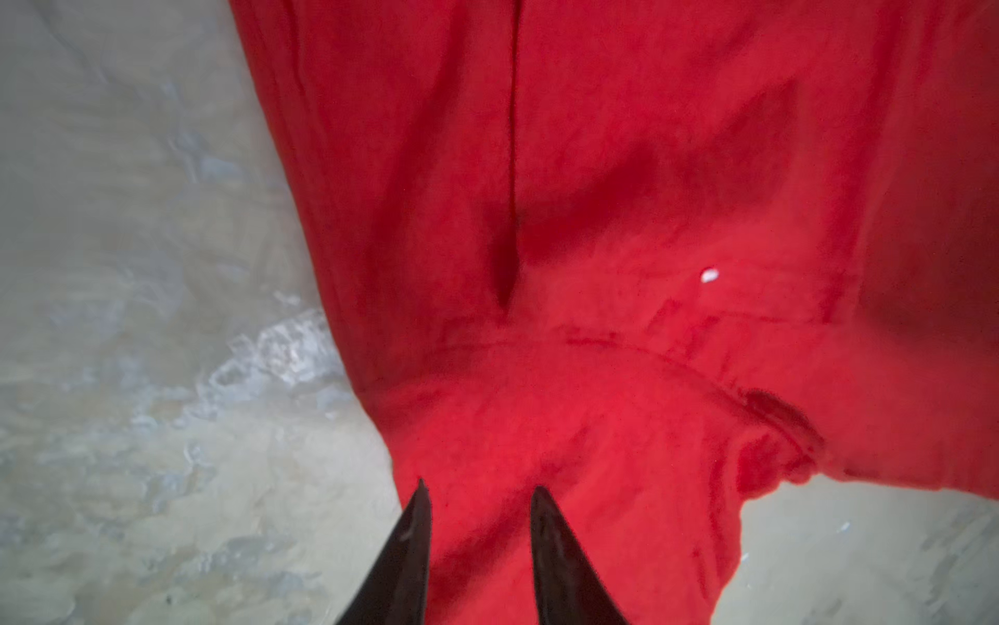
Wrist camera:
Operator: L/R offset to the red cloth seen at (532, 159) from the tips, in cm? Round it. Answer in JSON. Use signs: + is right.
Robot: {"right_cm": 2}
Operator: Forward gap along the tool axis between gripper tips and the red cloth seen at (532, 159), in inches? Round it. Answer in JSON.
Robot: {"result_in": 2}
